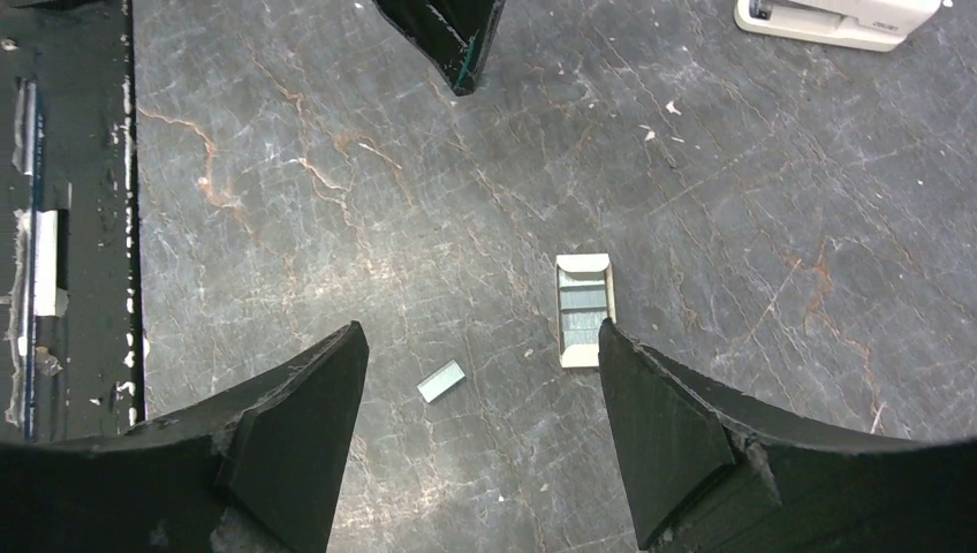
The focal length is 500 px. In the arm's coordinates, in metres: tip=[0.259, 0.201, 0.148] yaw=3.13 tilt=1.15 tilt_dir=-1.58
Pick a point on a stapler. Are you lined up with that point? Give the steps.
Stapler: pixel (856, 23)
Going straight down, the gripper lands at: (486, 370)
Offset right in the image ~ 0.234 m
Offset up in the image ~ 0.212 m
Image right, in the arm's axes = (cos(yaw), sin(yaw)) = (cos(3.13), sin(3.13)) = (-1.000, 0.012)
Image up, in the arm's axes = (-sin(yaw), cos(yaw)) = (-0.012, -1.000)
Move = offset right * image right + offset up * image up = 0.234 * (-1.000, 0.012) + 0.212 * (-0.012, -1.000) = (-0.237, -0.209) m
Target = tip + move = (0.259, 0.201) + (-0.237, -0.209) = (0.022, -0.008) m
Length of the move = sqrt((-0.237)**2 + (-0.209)**2) = 0.316 m
Lined up (within 0.02 m)? 0.316 >= 0.02, so no
